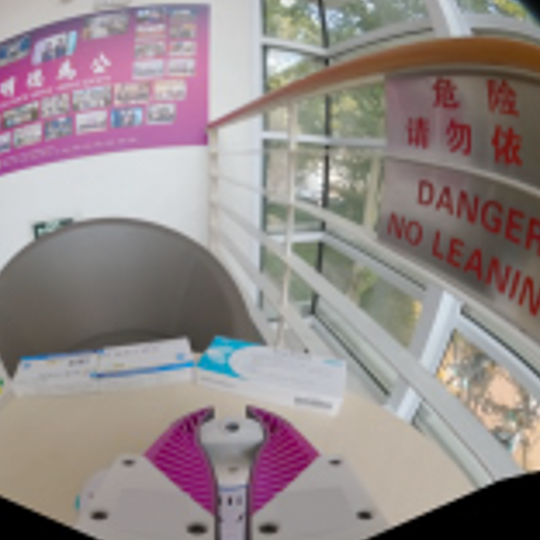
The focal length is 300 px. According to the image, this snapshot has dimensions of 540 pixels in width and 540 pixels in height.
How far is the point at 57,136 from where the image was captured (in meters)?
1.477

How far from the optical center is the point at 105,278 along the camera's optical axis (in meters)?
0.835

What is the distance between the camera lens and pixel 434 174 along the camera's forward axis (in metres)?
0.375

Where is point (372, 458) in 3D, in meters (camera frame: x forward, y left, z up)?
(0.226, -0.100, -0.168)

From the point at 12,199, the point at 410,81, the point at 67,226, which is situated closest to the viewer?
the point at 410,81

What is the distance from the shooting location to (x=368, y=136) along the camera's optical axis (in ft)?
6.182

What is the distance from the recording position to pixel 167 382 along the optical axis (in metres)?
0.299

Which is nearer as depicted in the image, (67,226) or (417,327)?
(67,226)

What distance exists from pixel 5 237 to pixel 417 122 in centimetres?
240.3

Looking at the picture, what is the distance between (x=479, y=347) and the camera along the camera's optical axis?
113.4 centimetres

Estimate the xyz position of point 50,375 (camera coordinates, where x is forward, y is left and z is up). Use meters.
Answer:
(0.261, 0.247, -0.117)

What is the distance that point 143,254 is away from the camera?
876mm

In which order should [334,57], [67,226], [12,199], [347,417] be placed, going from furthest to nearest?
[334,57] > [12,199] > [67,226] > [347,417]

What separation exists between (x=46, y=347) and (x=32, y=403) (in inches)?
24.49

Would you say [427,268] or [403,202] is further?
[403,202]

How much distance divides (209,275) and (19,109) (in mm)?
1909

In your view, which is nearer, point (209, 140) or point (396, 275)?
point (396, 275)

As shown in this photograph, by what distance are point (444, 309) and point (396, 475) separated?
125.5 cm

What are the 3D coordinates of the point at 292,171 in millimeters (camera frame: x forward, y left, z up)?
(831, -69, 281)

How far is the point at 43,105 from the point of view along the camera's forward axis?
134.1cm

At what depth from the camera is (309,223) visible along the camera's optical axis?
8.187ft

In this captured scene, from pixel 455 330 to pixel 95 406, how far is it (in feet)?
5.250

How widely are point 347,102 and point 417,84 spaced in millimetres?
1949
